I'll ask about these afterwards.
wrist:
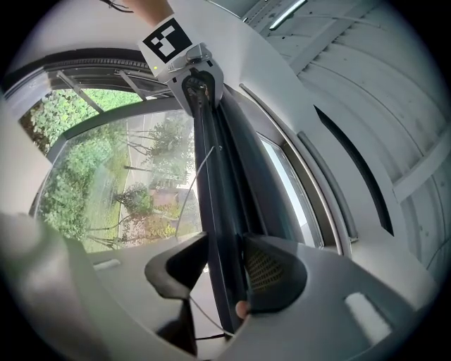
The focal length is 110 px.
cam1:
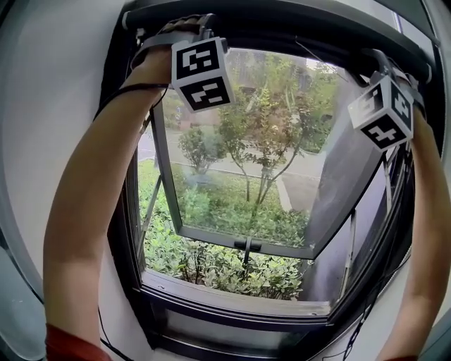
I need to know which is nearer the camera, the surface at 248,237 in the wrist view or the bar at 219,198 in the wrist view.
I'd say the surface at 248,237 in the wrist view.
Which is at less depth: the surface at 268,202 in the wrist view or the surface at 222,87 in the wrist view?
The nearer one is the surface at 268,202 in the wrist view.
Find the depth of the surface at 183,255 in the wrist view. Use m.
0.064 metres from the camera.
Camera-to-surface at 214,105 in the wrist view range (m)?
That's 0.183 metres.
